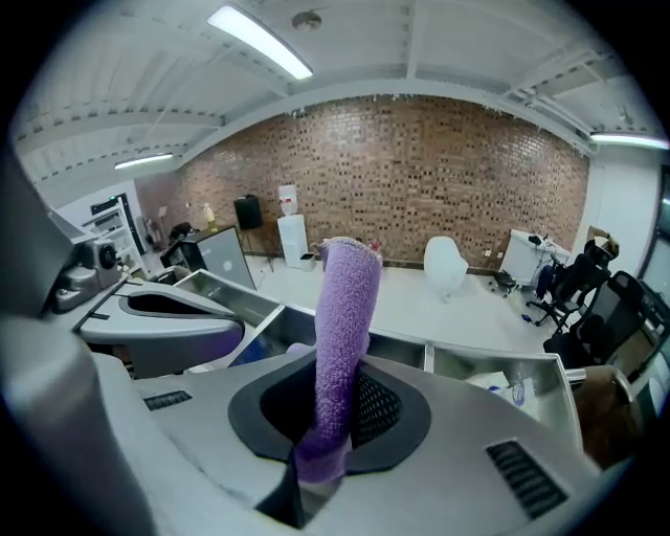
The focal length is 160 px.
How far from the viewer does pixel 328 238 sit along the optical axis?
3117mm

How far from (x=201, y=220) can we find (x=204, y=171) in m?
1.650

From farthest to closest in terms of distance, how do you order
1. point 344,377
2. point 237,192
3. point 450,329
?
point 237,192
point 450,329
point 344,377

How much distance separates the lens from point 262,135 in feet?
7.900

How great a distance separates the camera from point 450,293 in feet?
6.686

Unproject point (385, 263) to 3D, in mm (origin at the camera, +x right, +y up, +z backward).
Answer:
(1084, 126, -2961)

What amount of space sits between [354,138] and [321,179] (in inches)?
34.37

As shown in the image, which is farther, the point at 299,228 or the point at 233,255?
the point at 299,228

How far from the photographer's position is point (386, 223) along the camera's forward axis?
102.21 inches

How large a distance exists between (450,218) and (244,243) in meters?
4.602

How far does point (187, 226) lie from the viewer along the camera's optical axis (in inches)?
88.59

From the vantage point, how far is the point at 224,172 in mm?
3056

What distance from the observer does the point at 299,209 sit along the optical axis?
2.997 meters

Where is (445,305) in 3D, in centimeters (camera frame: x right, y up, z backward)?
(170.8, -52.4, -200.1)

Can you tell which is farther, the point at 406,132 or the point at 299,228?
the point at 299,228

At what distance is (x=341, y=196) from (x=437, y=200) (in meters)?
1.593

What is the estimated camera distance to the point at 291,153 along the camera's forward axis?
2.465 m
